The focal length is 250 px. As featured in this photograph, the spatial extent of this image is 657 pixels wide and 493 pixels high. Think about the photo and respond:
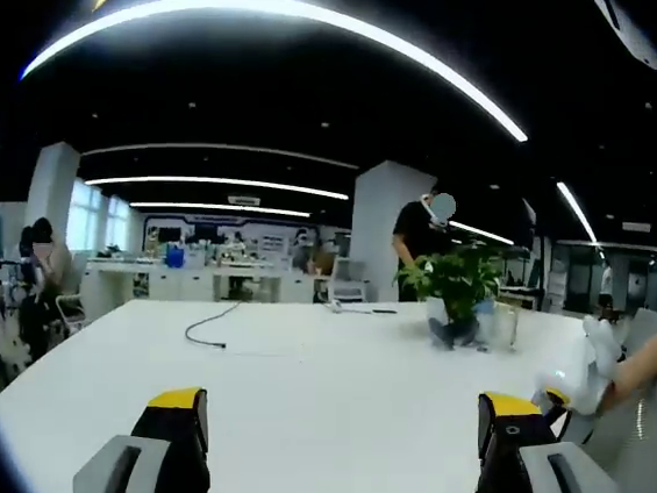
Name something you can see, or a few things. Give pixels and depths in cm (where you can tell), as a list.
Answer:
- person [421,245]
- thin dark cable [187,330]
- bare table [311,413]: 31.1 cm
- potted plant [456,292]: 71.7 cm

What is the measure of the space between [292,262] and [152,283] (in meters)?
1.92

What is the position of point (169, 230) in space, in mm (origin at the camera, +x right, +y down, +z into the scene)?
(-3243, -398, 4260)

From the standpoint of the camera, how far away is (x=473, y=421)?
0.853 ft

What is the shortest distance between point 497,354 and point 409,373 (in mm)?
312

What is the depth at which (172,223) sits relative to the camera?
14.128ft

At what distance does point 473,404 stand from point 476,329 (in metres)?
0.38

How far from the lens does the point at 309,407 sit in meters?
0.33

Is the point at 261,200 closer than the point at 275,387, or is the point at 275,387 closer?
the point at 275,387

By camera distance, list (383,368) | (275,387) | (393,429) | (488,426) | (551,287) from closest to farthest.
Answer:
(488,426) < (393,429) < (275,387) < (383,368) < (551,287)

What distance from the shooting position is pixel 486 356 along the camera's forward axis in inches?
20.49

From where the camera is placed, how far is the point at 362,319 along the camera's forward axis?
3.097 feet

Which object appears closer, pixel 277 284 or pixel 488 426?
pixel 488 426

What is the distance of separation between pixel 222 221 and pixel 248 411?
4717 mm

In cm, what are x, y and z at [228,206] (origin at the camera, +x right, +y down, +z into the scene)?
(-198.8, -82.5, 458.8)

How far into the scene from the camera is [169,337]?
531 millimetres

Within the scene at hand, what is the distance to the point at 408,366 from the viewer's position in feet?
1.62

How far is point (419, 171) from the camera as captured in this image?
11.779 feet
